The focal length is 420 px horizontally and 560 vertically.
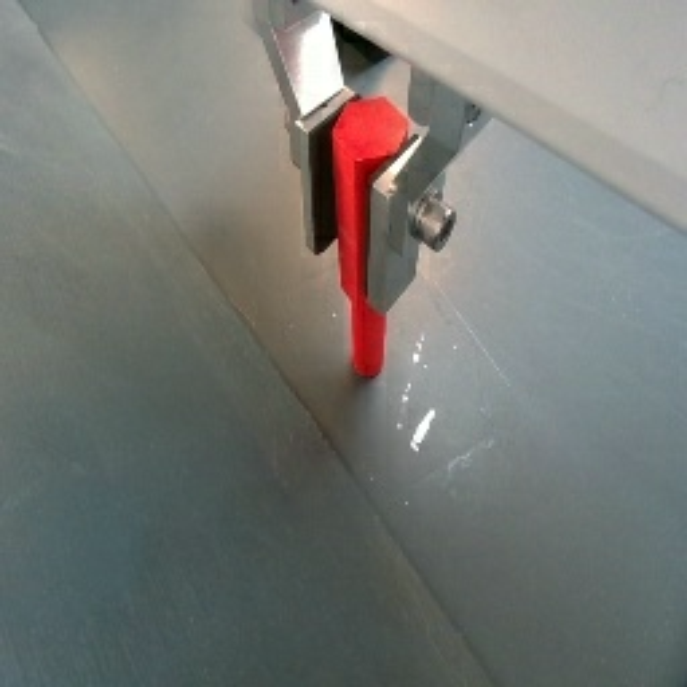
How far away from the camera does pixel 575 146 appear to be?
64 mm

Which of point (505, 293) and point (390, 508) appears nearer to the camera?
point (390, 508)

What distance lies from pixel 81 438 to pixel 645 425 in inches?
9.00

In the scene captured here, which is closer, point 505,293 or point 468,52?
point 468,52

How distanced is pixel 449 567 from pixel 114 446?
0.429ft

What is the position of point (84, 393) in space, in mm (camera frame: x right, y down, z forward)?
(-76, 11, 126)

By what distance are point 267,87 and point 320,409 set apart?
0.181m

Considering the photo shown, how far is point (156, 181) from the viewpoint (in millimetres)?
252

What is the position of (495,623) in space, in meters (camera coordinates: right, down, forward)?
(0.063, 0.083, 0.164)

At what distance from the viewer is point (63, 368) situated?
12.7 centimetres

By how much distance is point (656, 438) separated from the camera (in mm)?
191

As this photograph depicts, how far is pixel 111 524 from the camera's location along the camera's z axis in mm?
106

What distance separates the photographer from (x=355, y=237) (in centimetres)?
13.7

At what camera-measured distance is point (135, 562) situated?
0.339 ft

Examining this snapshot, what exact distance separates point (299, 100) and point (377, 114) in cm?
2.4

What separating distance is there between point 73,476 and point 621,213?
0.280 meters

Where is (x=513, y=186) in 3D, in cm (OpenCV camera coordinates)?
(10.6, -7.0, 24.8)

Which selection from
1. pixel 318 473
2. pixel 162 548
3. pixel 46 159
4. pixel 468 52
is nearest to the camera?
pixel 468 52

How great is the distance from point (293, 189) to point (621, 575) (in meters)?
0.215

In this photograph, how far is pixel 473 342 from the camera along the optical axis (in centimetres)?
21.0

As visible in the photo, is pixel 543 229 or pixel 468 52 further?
pixel 543 229

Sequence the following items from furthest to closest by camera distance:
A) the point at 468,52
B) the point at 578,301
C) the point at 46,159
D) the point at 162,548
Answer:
1. the point at 578,301
2. the point at 46,159
3. the point at 162,548
4. the point at 468,52

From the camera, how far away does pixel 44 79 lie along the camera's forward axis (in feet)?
0.813
